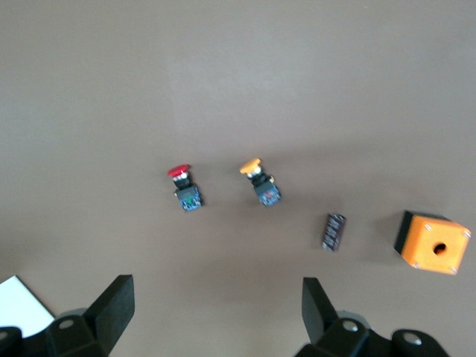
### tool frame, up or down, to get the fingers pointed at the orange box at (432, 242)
Move down.

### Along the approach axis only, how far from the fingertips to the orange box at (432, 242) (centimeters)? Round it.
It's 28 centimeters.

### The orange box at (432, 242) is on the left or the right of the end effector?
The answer is right.

